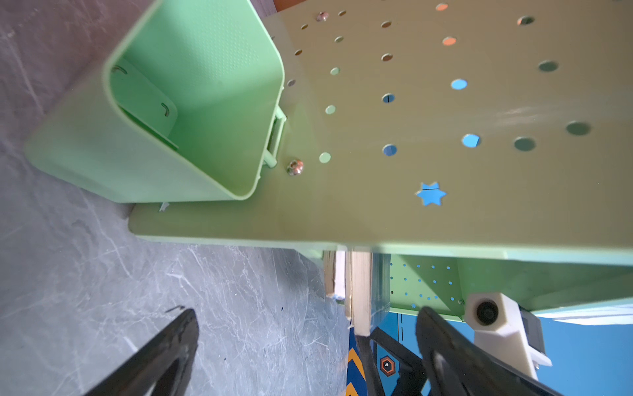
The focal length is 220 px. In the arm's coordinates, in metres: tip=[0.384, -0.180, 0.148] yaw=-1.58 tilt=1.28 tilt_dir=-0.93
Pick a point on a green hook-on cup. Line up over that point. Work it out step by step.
Green hook-on cup: pixel (192, 103)
Going straight down, the gripper lands at: (116, 291)
Error right in the picture ≈ 0.017 m
Error up in the picture ≈ 0.123 m
Picture right, in the arm's axes = (cos(yaw), sin(yaw)) = (cos(-1.58), sin(-1.58)) = (-0.009, -1.000)
Picture up, in the arm's axes = (-sin(yaw), cos(yaw)) = (1.000, -0.009)
Move = error right × picture right + error up × picture up = 0.017 × (-0.009, -1.000) + 0.123 × (1.000, -0.009) = (0.123, -0.018) m
Goal = tip + move = (0.384, -0.180) + (0.123, -0.018) = (0.507, -0.198) m
Distance to move = √(0.123² + (-0.018)²) = 0.124 m
Lined up before moving (within 0.02 m)? 0.124 ≥ 0.02, so no
